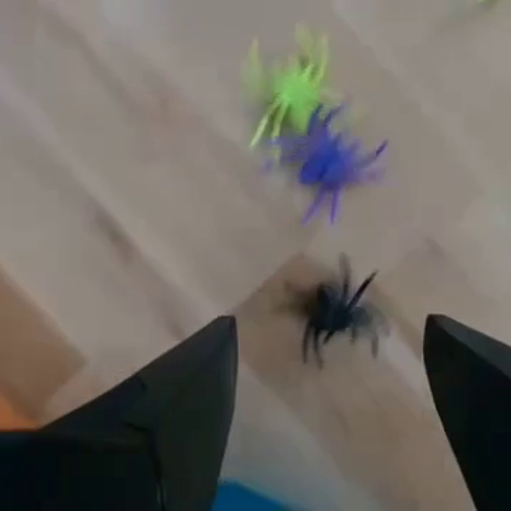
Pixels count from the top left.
Would the black spider at [334, 310] be in the half of this photo touching the neighbouring image if the neighbour went on the left?
[1] no
[2] yes
[1]

Turning the photo upside down by flipping it top to bottom, on which side would the black spider at [334, 310] appear, right or left?
[1] right
[2] left
[1]

